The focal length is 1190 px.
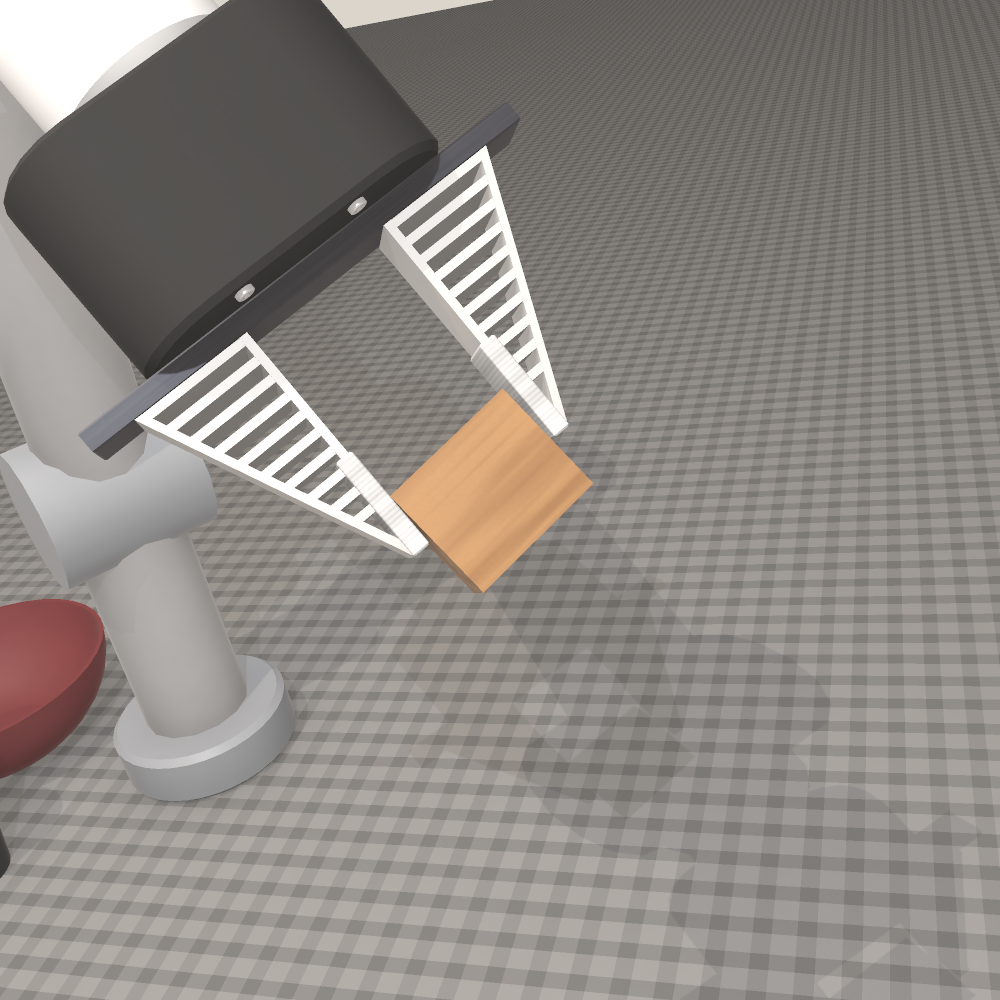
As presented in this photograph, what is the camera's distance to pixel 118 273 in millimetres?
269

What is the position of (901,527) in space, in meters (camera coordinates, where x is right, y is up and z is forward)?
(0.291, -0.020, 0.861)

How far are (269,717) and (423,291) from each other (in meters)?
0.511

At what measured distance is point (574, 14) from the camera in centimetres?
377.3

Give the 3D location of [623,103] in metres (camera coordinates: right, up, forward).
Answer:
(0.249, 0.800, 2.393)

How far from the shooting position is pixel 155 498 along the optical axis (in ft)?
2.230

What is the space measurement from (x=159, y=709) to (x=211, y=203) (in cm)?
53.7

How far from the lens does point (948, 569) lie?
0.805 meters

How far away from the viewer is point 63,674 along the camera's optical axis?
89.1 cm

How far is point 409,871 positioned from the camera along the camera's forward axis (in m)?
0.662

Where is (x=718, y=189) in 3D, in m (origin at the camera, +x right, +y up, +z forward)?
(0.316, 0.449, 1.717)

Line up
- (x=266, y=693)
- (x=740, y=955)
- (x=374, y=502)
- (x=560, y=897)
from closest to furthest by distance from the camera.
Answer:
(x=374, y=502), (x=740, y=955), (x=560, y=897), (x=266, y=693)

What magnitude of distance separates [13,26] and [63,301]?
347 mm

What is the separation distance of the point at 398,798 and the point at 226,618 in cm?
28.8

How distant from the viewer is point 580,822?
0.668 m

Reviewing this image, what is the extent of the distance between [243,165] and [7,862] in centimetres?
60.3

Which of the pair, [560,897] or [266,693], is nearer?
[560,897]

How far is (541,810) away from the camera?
0.683 meters

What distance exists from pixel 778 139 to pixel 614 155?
28.1cm

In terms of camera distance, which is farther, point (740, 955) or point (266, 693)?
point (266, 693)

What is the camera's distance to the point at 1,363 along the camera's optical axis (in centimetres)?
62.5

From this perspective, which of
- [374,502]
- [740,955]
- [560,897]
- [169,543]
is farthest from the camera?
[169,543]

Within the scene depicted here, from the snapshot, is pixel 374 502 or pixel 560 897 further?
pixel 560 897
